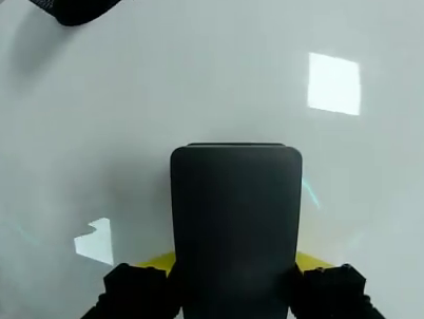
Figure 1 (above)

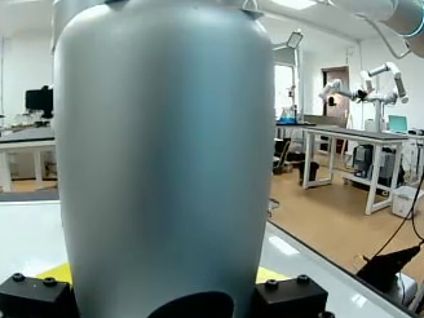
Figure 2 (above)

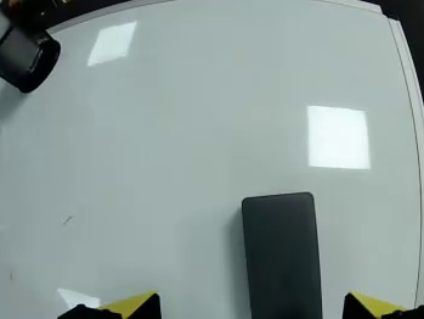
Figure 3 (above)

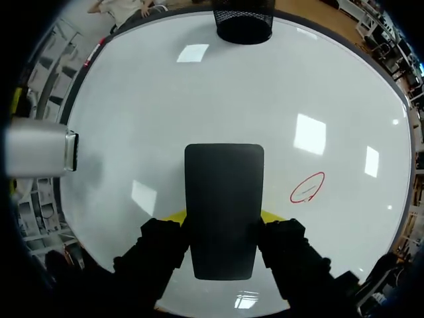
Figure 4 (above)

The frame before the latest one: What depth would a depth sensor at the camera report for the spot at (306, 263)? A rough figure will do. Depth: 14 centimeters.
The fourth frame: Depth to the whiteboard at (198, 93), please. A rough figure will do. That's 14 centimeters.
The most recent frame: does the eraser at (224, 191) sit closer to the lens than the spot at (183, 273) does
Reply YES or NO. YES.
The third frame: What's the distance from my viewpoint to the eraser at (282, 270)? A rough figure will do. Roughly 14 centimeters from the viewpoint.
